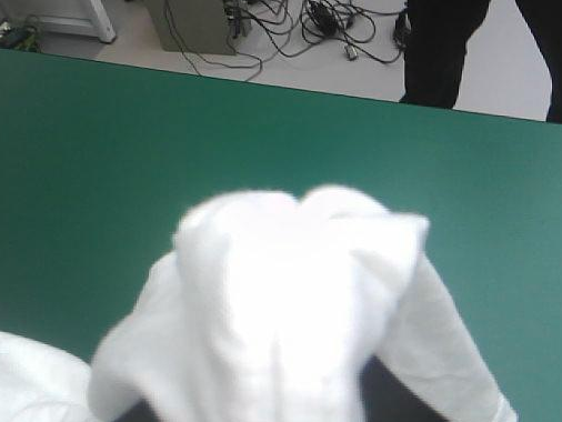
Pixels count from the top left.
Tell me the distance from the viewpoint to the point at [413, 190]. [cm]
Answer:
around 56.9 cm
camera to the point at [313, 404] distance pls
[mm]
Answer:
around 74 mm
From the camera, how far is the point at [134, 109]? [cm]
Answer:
around 72.9 cm
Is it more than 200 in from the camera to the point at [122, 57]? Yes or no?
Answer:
no
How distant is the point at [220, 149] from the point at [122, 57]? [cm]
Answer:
around 185.8 cm
